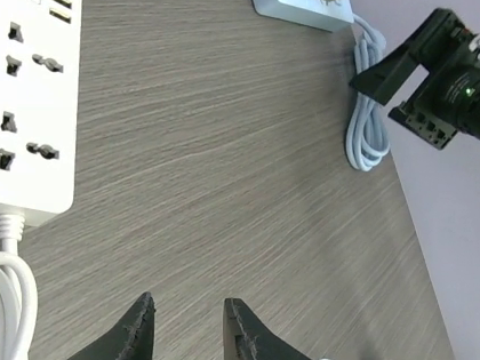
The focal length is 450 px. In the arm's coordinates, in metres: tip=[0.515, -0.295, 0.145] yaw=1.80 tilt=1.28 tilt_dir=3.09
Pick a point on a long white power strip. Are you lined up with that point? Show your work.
Long white power strip: at (15, 160)
Going straight down, the gripper lands at: (33, 333)
Error right in the picture ≈ -0.031 m
Error up in the picture ≈ 0.077 m
Picture right, in the arm's axes = (cos(yaw), sin(yaw)) = (cos(1.80), sin(1.80)) = (-0.227, 0.974)
Picture up, in the arm's axes = (-sin(yaw), cos(yaw)) = (-0.974, -0.227)
Move = error right × picture right + error up × picture up = -0.031 × (-0.227, 0.974) + 0.077 × (-0.974, -0.227) = (-0.068, -0.048) m
New position = tip + move = (0.515, -0.295) + (-0.068, -0.048) = (0.447, -0.343) m
Length of the move = √((-0.068)² + (-0.048)²) = 0.083 m
Lined up (within 0.02 m)? 0.083 ≥ 0.02, so no
